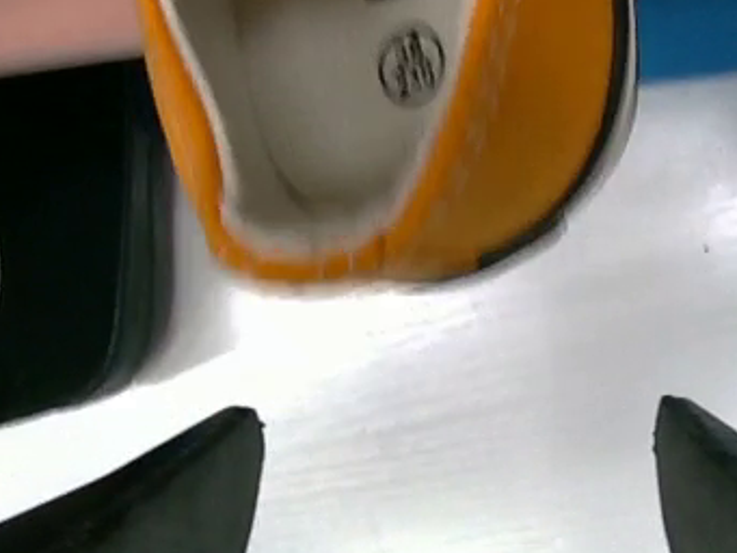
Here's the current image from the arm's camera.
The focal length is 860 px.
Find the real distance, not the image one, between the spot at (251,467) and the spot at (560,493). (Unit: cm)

16.9 cm.

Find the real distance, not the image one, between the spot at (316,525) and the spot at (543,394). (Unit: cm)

9.9 cm.

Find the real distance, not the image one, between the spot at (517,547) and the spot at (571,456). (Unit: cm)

3.9 cm.

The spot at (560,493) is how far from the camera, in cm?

28.6 cm.

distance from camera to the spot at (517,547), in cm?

29.2 cm.

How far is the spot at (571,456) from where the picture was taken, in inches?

11.2 in.

